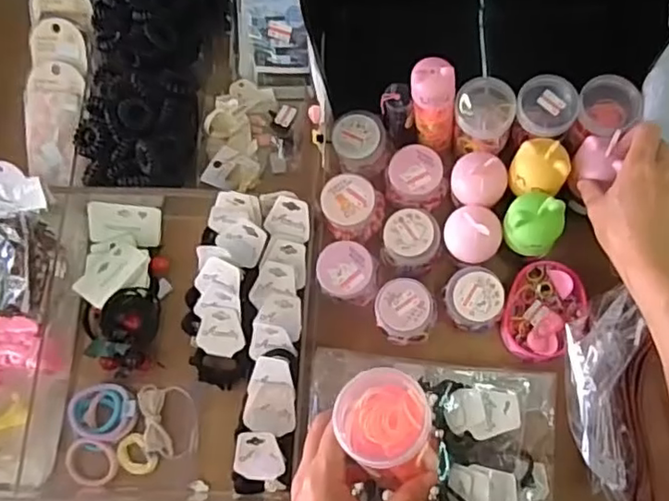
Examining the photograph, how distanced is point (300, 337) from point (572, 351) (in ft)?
0.83

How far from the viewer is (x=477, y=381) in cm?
53.8

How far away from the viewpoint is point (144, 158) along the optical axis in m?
0.60

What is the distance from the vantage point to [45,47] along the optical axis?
0.66 meters

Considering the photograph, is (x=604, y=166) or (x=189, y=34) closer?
(x=604, y=166)

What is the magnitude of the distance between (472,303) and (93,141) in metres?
0.39

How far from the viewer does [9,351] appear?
2.024 ft

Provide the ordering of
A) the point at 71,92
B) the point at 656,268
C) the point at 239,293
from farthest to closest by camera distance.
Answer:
1. the point at 71,92
2. the point at 239,293
3. the point at 656,268

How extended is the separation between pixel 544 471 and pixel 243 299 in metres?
0.33

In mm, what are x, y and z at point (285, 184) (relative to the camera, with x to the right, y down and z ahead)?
(-51, -72, 666)

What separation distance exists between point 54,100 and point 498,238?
0.47 meters

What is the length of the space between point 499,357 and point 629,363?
0.413 feet

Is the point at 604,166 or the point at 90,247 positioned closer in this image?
the point at 604,166

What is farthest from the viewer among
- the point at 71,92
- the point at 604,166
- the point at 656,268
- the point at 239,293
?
the point at 71,92

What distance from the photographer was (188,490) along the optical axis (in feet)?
1.93

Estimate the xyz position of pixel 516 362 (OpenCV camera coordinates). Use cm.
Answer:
(18.1, 11.1, 57.8)

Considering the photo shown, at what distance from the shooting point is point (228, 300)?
58.4cm

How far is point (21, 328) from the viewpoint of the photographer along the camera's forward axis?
2.009 ft

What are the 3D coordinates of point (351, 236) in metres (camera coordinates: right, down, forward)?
(0.019, -0.014, 0.607)

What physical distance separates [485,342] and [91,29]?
50.8 cm

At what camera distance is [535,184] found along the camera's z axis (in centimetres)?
53.0

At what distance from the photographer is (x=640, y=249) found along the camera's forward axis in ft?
1.41

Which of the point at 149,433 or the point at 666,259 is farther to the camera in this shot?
the point at 149,433
